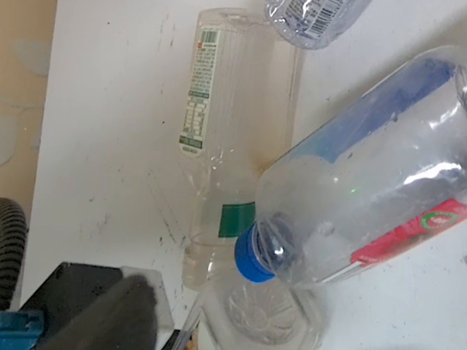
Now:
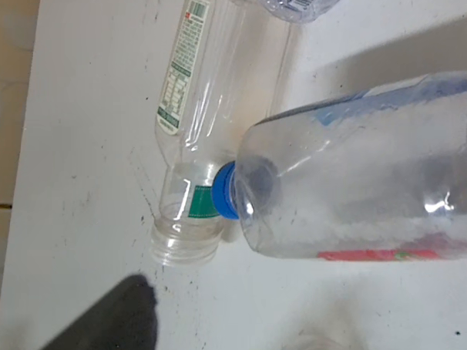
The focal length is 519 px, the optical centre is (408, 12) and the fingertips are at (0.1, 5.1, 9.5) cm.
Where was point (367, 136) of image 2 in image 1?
[380, 149]
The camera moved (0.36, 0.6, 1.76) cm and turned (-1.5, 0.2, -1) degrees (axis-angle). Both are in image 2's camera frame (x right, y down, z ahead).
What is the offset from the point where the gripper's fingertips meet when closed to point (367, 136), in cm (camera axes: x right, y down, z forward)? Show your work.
Match in image 1: (380, 149)
Lens distortion: small
With the camera's turn undone = (380, 149) rotated by (1.5, -0.2, 1) degrees = (376, 134)
Parallax in x = 376 − 367 = 9 px, too small to triangulate
Estimated depth ≈ 20.1 cm
Right of the camera ≈ -1.6 cm
Down from the camera ≈ 4.5 cm
Offset = (right, down, depth) − fingertips = (-1.6, 4.5, 20.1) − (0.1, 5.1, 9.5) = (-1.7, -0.6, 10.6) cm
Between the fingers? no
